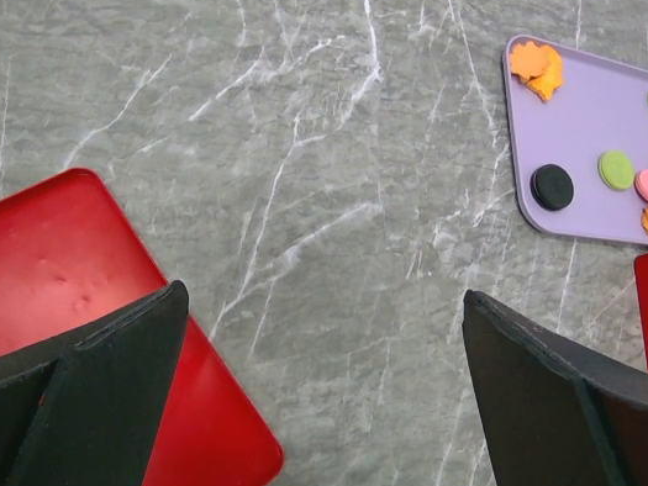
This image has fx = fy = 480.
Can you tell how far the spot at <627, 36> is from the camera? Round it. Tell me briefly. The scene depth at the spot at <627, 36> is 58 centimeters.
need distance the spot at <407, 119> to the spot at <525, 128>
Round it. Use a full sentence. Between the spot at <407, 119> and the spot at <525, 128>, the distance is 13 centimeters.
How far is the spot at <525, 128> from me, looking through this camera? Round it. Use a full sentence. The camera is separated from the spot at <525, 128> by 48 centimeters.
Depth estimate for the spot at <64, 428>, please. Round it. Tell me briefly. The scene depth at the spot at <64, 428> is 9 centimeters.
What's the 3D distance the spot at <64, 428> to the spot at <96, 117>? Round it. Use a full sentence. The actual distance between the spot at <64, 428> and the spot at <96, 117> is close to 32 centimeters.
What is the Euclidean distance between the spot at <289, 276> and the spot at <109, 374>? Round it. Use a full sentence. The spot at <109, 374> lies at a distance from the spot at <289, 276> of about 27 centimeters.
